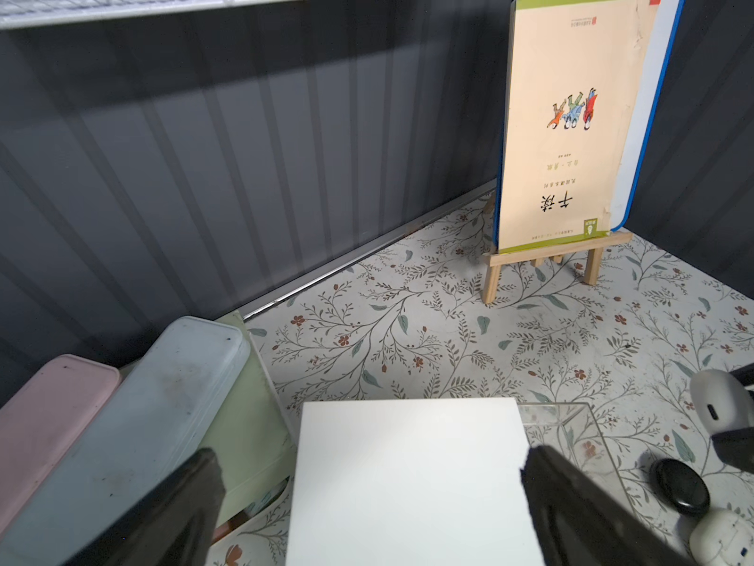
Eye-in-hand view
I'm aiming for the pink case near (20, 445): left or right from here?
Left
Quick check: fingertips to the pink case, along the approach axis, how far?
109 millimeters
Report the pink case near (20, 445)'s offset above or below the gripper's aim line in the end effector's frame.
134 millimeters down
